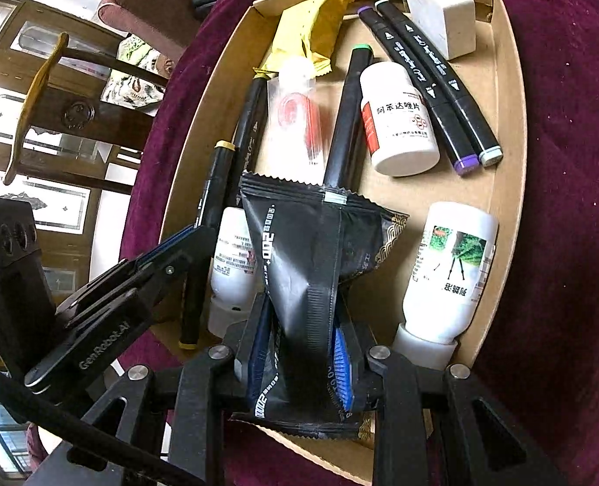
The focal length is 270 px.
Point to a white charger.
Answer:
(441, 23)

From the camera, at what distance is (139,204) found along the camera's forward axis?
26.0 centimetres

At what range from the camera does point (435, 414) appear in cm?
6.5

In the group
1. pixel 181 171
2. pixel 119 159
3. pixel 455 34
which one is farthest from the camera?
pixel 119 159

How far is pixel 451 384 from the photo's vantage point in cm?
6.3

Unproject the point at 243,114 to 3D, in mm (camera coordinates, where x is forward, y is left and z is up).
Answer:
(178, 41, 94)

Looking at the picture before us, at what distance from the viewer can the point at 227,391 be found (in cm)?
6.8

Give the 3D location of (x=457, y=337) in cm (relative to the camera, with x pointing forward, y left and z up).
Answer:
(9.9, -7.0, -4.2)

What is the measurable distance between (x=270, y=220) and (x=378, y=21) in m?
0.155

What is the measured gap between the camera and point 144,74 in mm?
612

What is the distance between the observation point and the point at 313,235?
104 mm

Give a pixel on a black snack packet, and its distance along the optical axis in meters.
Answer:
(310, 249), 0.101 meters

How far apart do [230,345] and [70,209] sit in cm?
274.4

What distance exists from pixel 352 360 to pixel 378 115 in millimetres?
102

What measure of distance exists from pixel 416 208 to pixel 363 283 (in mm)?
49

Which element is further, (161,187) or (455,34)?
(161,187)

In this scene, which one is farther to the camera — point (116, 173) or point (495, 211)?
point (116, 173)

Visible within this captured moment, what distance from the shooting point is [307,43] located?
0.466 feet

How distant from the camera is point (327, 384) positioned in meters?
0.093
